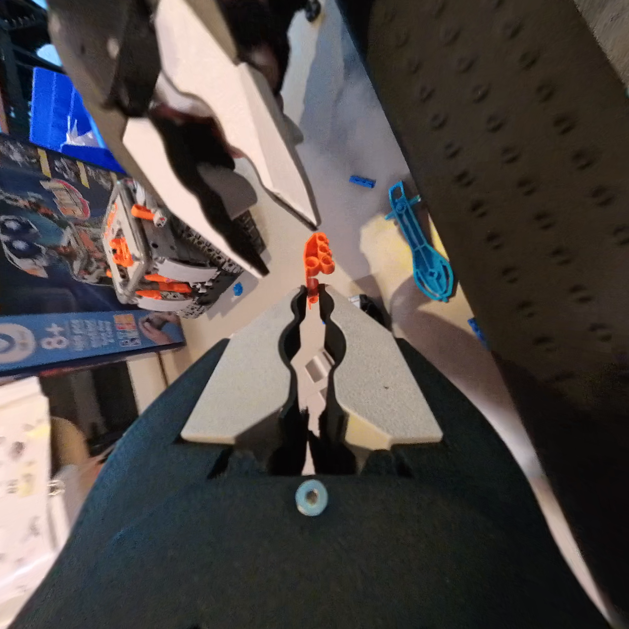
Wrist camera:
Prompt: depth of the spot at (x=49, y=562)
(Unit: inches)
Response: 10.1 in.

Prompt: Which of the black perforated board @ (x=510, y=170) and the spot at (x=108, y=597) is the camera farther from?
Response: The black perforated board @ (x=510, y=170).

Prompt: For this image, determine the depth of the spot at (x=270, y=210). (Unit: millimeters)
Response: 295 mm.

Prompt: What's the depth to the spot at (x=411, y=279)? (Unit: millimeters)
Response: 211 mm.

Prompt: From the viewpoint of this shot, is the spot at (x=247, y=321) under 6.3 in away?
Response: No.

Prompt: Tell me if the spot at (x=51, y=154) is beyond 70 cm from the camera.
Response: No.

